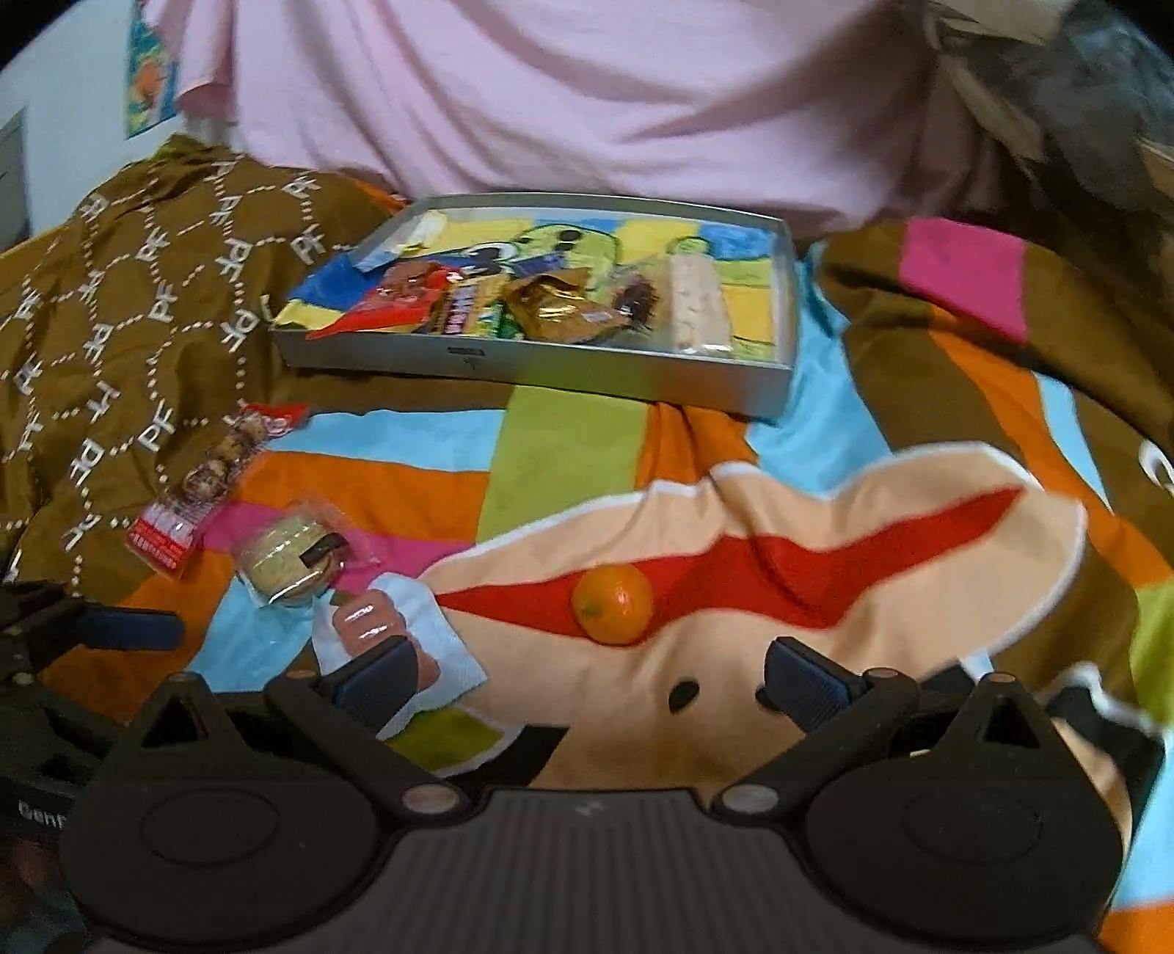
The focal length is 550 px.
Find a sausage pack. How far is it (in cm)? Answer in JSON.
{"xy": [366, 621], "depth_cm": 22.7}
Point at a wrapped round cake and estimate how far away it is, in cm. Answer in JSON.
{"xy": [293, 561], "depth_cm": 23.9}
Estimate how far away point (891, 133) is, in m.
0.38
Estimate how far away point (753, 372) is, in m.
0.26
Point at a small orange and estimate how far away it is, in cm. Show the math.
Pixel: (613, 602)
Edges: (571, 605), (654, 605)
Apparent span = 654 - 571 = 83 px
Real span ≈ 3.6 cm
Distance from the camera = focal length · real span / apparent span = 550 · 3.6 / 83 = 23.9 cm
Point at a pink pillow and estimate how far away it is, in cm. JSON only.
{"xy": [587, 96], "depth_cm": 40.6}
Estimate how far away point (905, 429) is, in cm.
24.4
